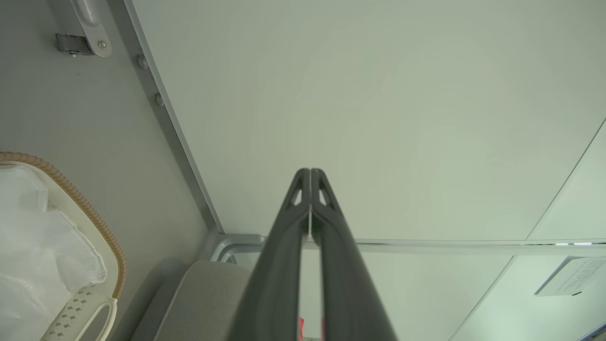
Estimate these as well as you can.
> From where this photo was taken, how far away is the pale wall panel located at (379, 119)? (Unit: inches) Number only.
22.8
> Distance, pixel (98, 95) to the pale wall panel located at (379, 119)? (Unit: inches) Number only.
25.7
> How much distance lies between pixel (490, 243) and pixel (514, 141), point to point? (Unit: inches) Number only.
16.4
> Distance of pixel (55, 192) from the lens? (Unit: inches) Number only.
11.6
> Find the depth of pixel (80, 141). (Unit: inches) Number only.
17.6
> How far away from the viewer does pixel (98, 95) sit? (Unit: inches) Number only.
19.1
